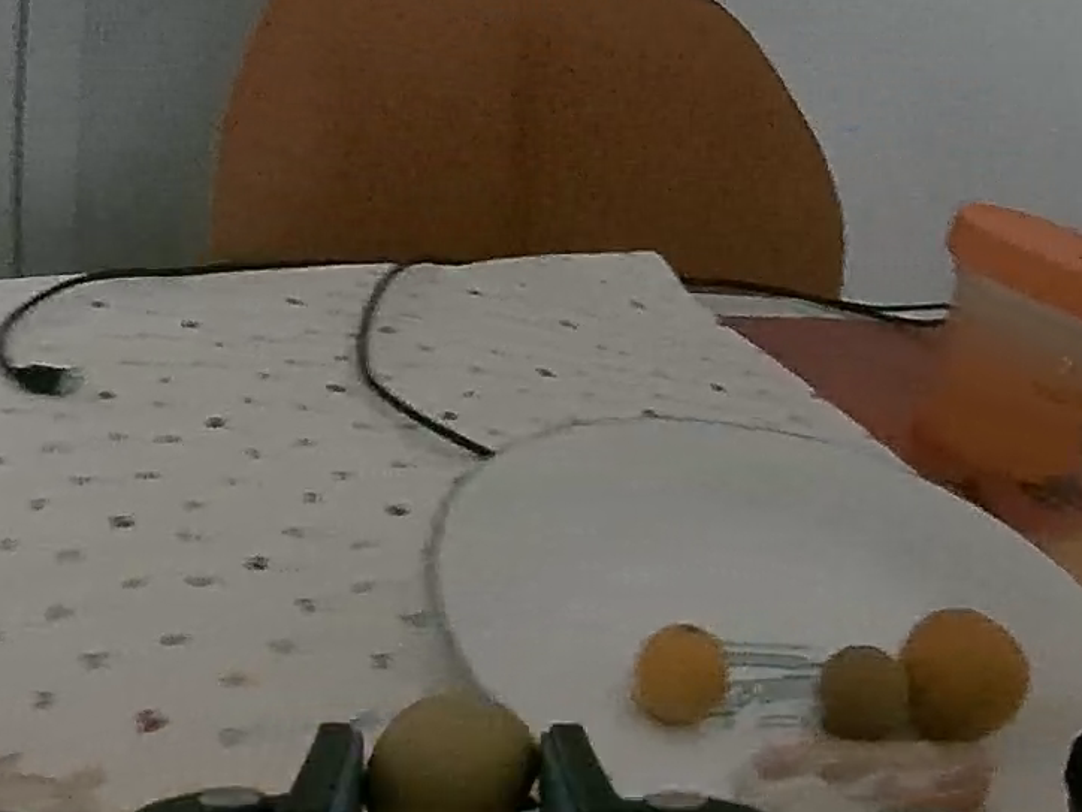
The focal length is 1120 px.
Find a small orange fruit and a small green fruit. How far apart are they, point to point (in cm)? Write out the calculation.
Small orange fruit: at (679, 673), depth ≈ 27.3 cm
Small green fruit: at (866, 693), depth ≈ 27.4 cm
Difference across the image ≈ 5.1 cm
Depth difference = 27.4 − 27.3 = 0.1 cm
Total distance = √(difference across the image² + depth difference²) = √(5.1² + 0.1²) = 5.1 cm
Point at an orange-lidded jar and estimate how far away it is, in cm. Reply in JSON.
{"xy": [1031, 356], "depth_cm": 43.1}
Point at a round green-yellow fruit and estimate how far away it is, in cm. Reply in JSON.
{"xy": [453, 778], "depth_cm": 13.6}
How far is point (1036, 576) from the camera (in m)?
0.313
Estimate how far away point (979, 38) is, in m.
0.928
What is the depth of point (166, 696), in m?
0.267
